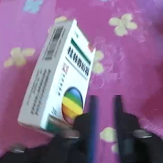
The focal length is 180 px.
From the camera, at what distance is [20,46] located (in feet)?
0.73

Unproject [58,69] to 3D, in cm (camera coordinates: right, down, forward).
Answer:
(-1.9, -1.0, 14.2)

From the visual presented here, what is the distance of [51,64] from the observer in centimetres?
14.4

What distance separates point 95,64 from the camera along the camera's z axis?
197 millimetres

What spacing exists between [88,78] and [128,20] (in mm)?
107

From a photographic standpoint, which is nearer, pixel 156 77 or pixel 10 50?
pixel 156 77

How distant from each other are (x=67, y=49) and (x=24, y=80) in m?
0.08

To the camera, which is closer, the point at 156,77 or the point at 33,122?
the point at 33,122

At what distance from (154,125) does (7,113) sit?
6.16 inches

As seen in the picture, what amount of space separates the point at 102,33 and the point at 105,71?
57mm

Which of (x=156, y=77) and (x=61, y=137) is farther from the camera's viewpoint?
(x=156, y=77)

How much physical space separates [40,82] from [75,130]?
63 millimetres

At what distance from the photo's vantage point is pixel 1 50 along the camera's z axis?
22.5 centimetres

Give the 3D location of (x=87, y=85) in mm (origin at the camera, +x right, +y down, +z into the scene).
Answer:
(6, 4, 176)

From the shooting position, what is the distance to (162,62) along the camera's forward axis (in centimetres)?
18.6

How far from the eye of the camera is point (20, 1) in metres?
0.27

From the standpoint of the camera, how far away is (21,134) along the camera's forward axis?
0.17 meters

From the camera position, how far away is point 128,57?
0.20m

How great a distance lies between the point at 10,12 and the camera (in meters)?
0.26

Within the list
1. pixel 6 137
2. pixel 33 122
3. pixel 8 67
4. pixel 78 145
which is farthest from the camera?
pixel 8 67

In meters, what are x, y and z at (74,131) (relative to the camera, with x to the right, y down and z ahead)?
(-0.004, 0.027, 0.089)

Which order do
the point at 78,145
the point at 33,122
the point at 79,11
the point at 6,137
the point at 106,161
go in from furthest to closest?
the point at 79,11 > the point at 6,137 > the point at 106,161 > the point at 33,122 > the point at 78,145

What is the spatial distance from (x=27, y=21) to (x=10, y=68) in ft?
0.27
